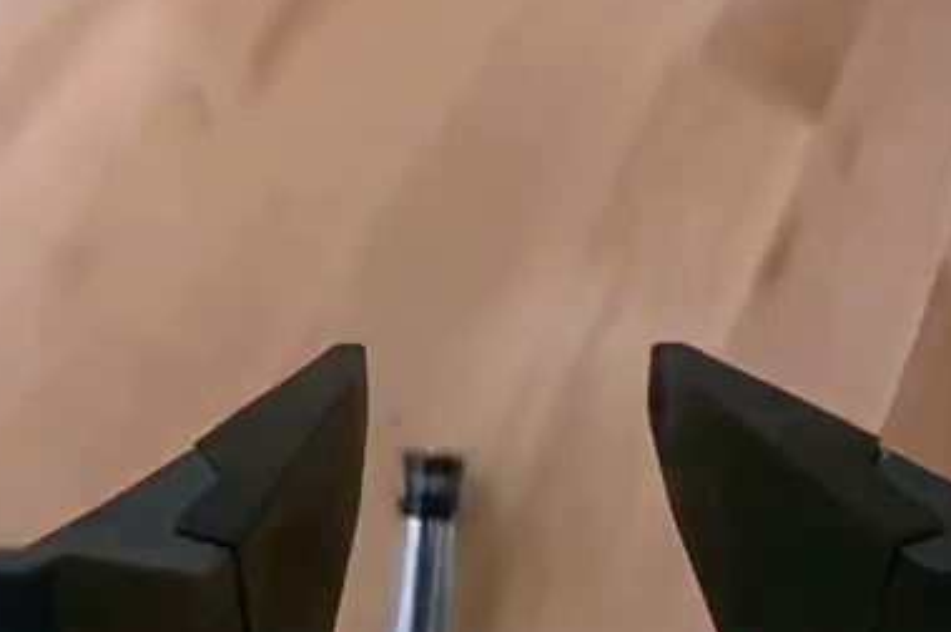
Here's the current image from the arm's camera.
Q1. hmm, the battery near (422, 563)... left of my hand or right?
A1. left

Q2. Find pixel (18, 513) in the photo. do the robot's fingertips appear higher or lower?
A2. higher

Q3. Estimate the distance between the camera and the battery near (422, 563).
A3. 0.178 m

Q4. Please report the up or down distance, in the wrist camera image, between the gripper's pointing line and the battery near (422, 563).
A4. 0.071 m down

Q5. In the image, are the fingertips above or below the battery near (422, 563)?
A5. above

